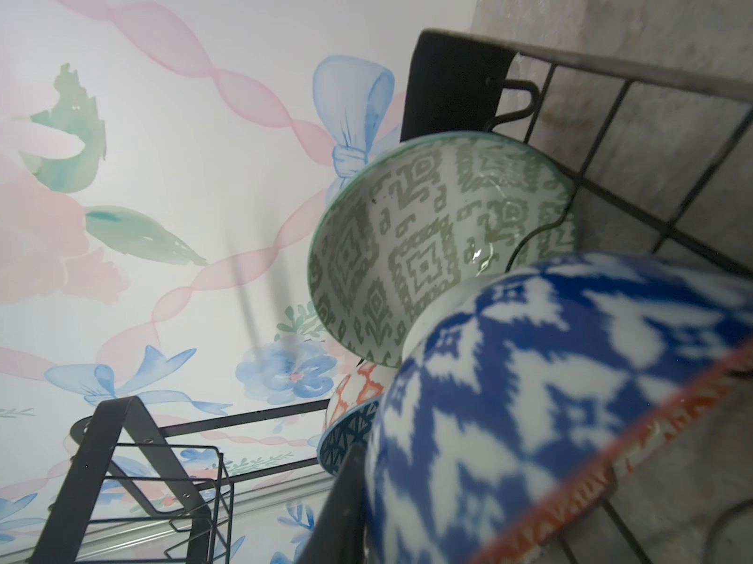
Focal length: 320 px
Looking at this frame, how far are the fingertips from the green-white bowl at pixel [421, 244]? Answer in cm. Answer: 11.0
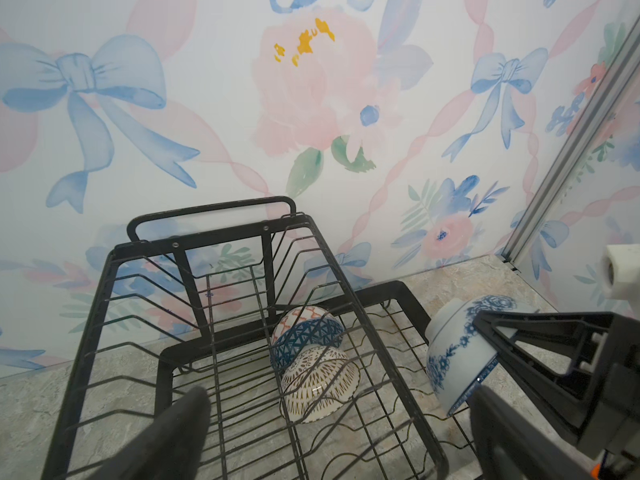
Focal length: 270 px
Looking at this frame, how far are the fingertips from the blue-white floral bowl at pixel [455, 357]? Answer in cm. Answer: 14.7
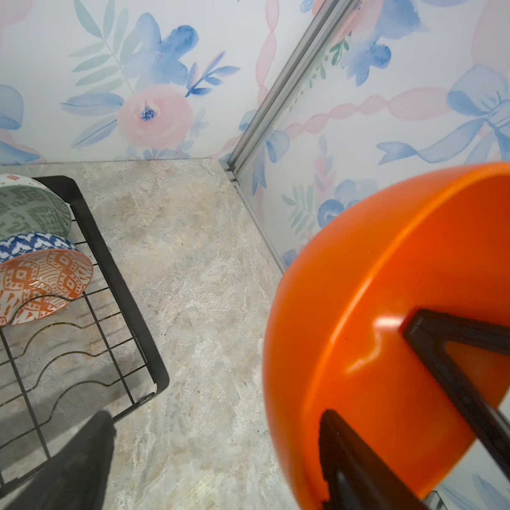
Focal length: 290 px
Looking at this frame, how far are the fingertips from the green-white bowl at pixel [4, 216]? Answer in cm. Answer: 37.7
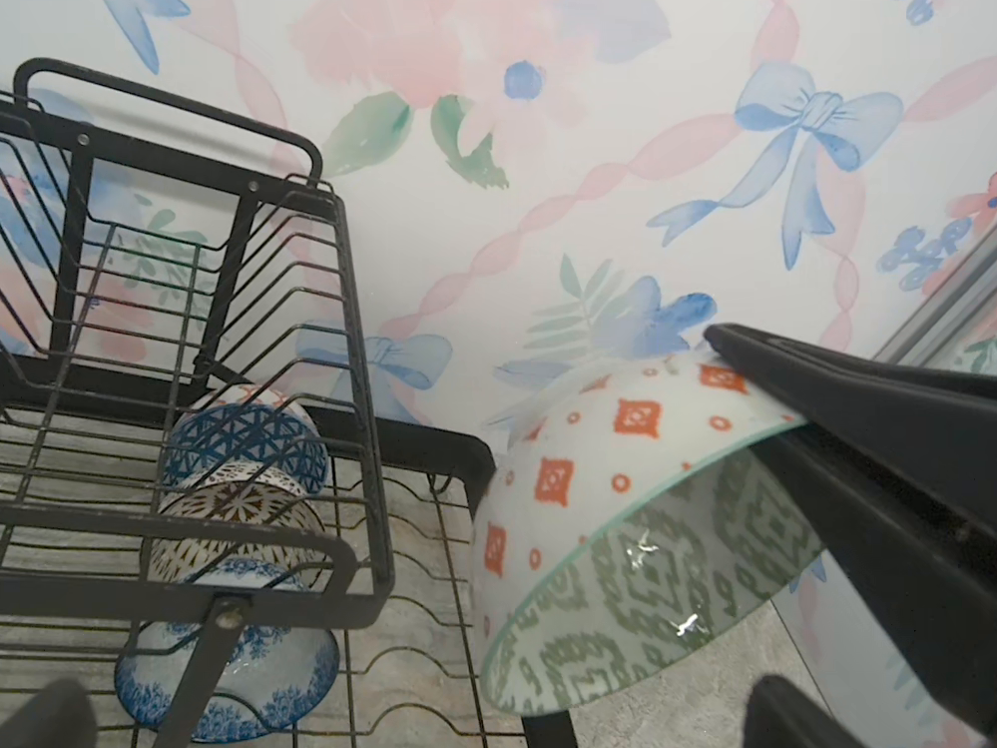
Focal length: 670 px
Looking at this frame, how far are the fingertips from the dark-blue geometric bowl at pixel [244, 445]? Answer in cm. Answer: 35.1
